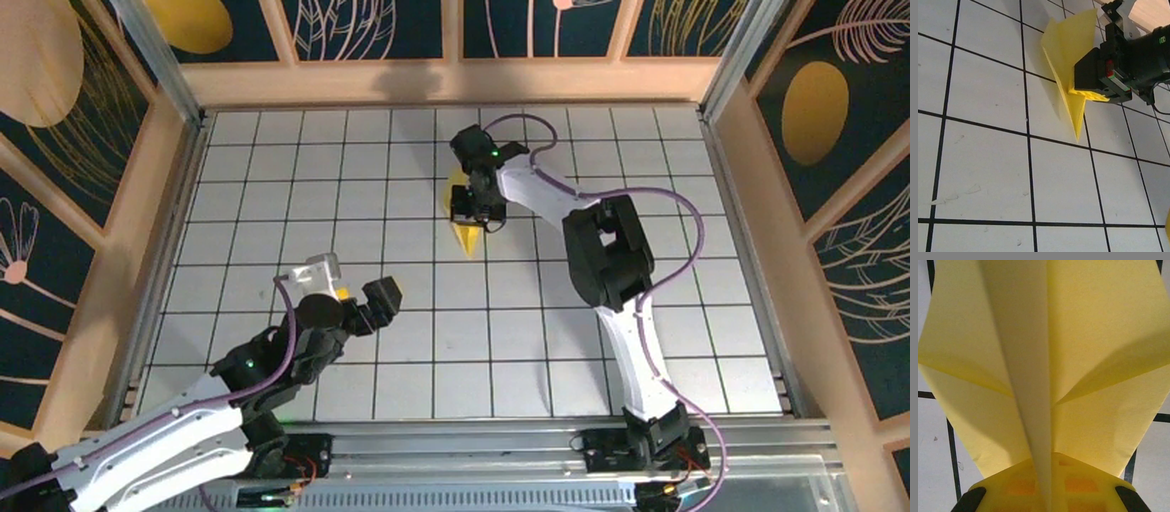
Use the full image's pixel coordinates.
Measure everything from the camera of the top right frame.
In this image, the paper plane at pixel column 1065, row 54 sits on the gripper's right.
As far as I can tell, the paper plane at pixel column 1065, row 54 is 16 inches from the camera.
